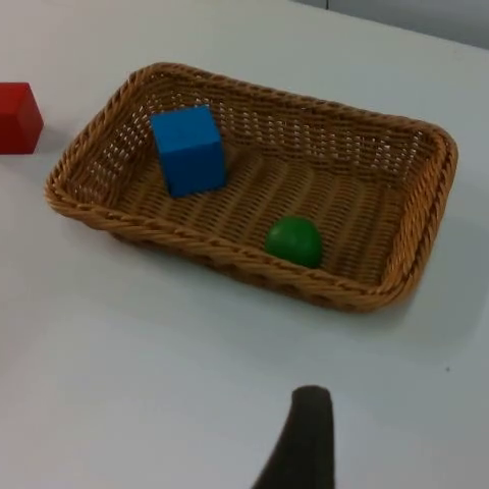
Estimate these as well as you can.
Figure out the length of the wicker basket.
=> Looks like 29.9 centimeters.
